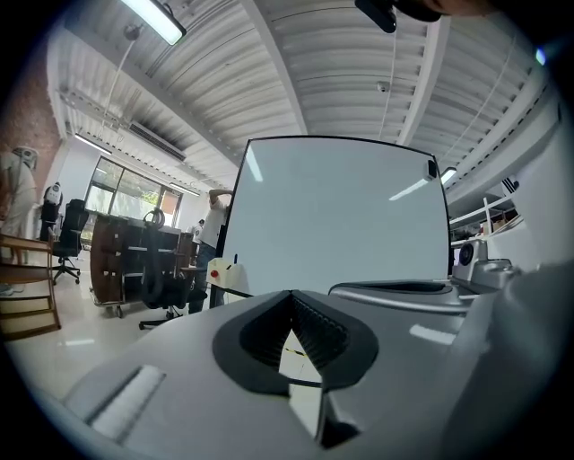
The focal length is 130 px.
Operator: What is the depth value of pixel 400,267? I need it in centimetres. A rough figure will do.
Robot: 47 cm
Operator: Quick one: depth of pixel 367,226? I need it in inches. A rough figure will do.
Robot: 21 in
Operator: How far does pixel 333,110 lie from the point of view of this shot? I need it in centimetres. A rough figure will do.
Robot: 144 cm
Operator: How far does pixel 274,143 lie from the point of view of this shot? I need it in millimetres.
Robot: 713 mm
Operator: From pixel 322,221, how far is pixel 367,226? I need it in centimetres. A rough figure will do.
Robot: 20 cm
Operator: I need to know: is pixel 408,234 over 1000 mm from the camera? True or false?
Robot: false
